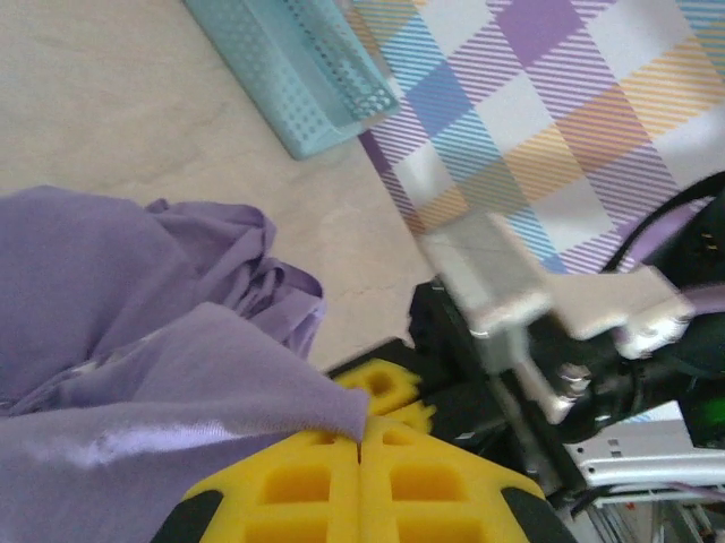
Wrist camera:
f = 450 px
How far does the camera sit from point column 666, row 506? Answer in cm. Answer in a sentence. It's about 102.2 cm away.
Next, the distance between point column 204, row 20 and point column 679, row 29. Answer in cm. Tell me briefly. Approximately 58.3 cm.
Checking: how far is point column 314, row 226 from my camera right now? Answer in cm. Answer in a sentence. That's 56.9 cm.
